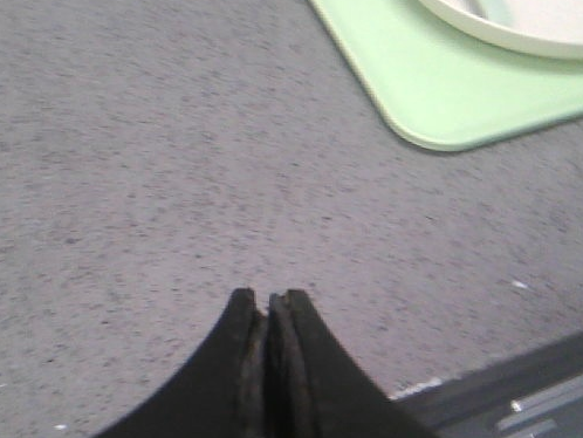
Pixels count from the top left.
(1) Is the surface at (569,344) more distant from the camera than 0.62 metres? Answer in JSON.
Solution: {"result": false}
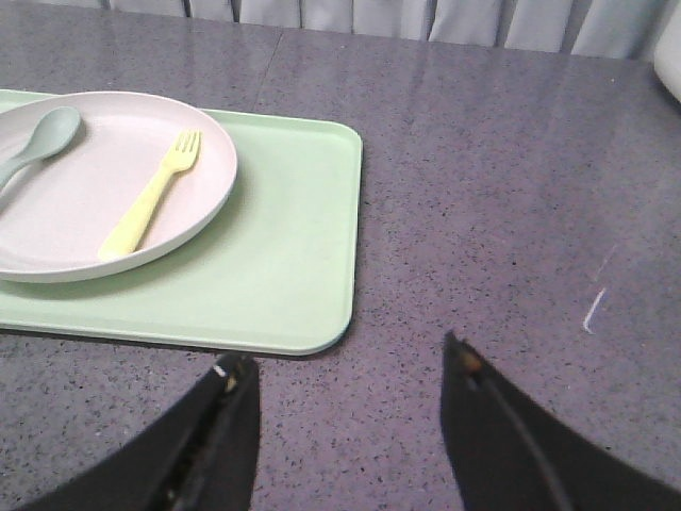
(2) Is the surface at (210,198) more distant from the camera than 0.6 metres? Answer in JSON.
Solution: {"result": false}
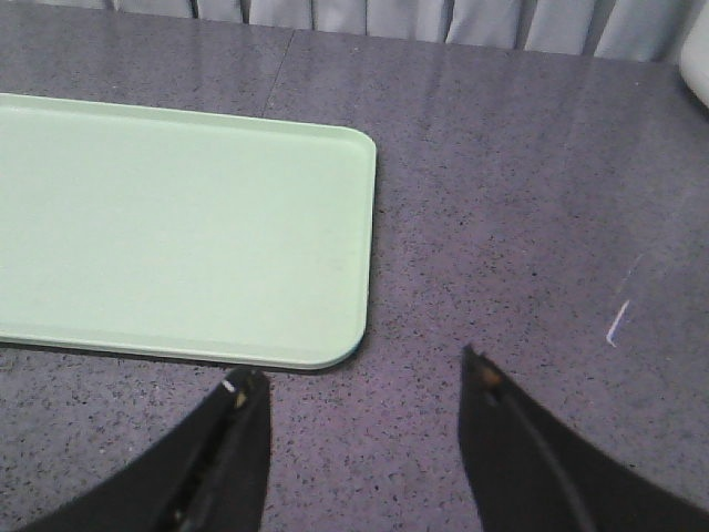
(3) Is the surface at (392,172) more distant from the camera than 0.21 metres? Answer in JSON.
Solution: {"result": true}
